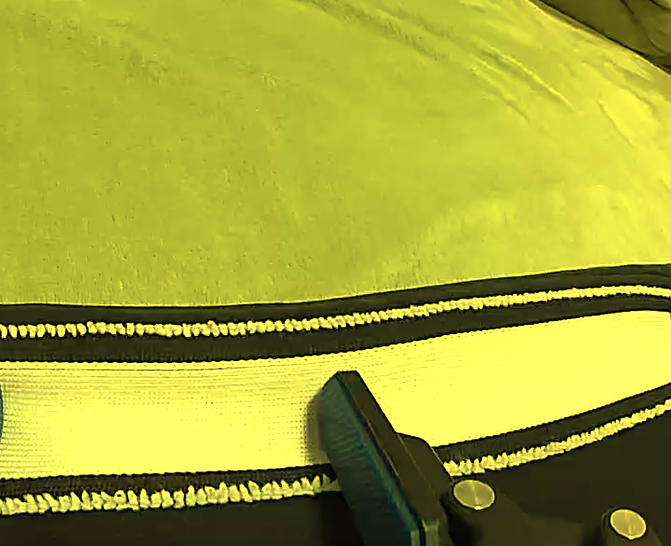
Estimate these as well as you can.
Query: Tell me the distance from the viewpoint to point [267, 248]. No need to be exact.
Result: 20 centimetres
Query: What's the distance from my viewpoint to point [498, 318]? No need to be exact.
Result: 14 centimetres
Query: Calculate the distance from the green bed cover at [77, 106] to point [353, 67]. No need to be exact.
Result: 16 centimetres
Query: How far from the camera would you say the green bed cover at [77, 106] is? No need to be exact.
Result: 21 centimetres
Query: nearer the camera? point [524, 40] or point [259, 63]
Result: point [259, 63]
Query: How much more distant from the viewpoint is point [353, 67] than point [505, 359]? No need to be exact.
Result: 17 centimetres
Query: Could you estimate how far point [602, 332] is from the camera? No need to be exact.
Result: 15 centimetres
